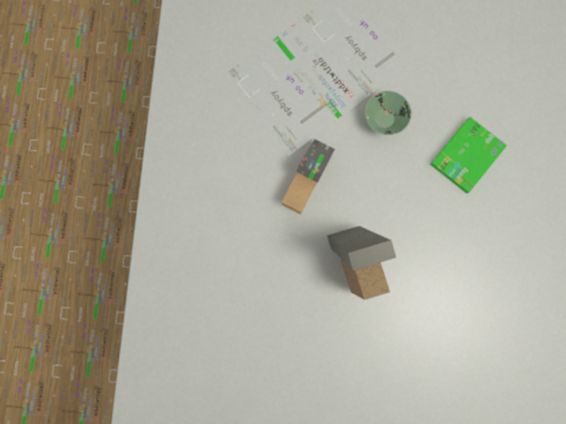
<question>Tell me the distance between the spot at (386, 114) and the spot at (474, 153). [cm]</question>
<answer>18</answer>
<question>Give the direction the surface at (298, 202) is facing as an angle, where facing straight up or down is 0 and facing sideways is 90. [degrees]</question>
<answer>0</answer>
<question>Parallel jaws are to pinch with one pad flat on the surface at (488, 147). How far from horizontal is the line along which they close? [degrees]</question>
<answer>90</answer>
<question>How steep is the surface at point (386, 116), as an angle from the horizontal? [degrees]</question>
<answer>0</answer>
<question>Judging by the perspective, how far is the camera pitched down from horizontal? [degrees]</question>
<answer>84</answer>
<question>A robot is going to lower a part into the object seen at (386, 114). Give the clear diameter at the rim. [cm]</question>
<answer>8</answer>
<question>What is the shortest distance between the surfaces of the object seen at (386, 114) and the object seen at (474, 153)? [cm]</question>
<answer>8</answer>
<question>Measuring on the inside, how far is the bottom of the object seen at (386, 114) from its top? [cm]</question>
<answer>3</answer>
